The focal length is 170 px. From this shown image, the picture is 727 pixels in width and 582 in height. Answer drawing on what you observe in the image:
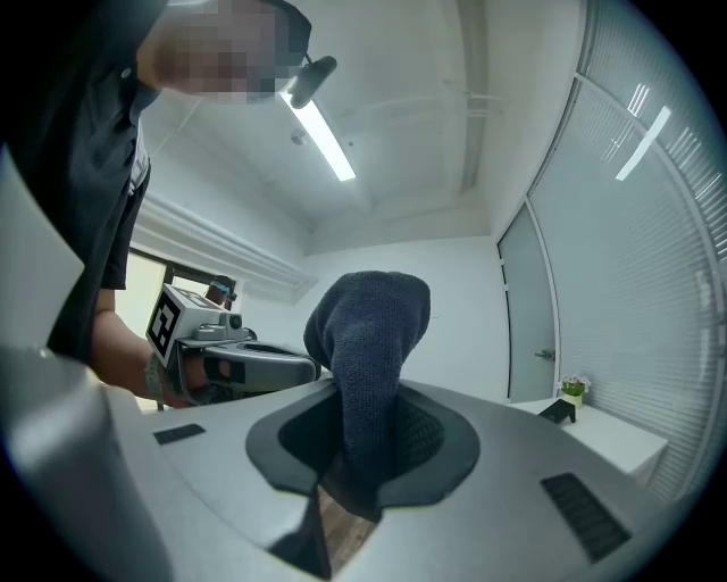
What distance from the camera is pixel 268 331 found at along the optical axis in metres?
2.343

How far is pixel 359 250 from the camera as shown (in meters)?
2.604

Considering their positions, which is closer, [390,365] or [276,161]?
[390,365]

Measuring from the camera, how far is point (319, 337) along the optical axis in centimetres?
10.6

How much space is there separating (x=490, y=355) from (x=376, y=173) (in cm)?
286.5

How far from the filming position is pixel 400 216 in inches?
99.06

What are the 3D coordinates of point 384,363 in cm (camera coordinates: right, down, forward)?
(1.0, 3.7, 8.3)

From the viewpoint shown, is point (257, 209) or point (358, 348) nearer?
point (358, 348)

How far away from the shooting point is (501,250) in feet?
5.851

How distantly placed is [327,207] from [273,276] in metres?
1.506

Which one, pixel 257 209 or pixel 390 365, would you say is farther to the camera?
pixel 257 209

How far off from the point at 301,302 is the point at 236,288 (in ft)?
3.468

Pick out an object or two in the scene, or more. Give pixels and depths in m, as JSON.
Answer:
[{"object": "cloth", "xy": [369, 330], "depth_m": 0.087}]

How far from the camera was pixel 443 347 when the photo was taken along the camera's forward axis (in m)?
1.910

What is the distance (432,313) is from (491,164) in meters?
1.997

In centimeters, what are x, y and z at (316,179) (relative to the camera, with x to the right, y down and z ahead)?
(-72.3, -166.4, 222.7)

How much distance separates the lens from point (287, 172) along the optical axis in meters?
2.060

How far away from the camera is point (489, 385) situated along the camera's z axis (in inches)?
63.62
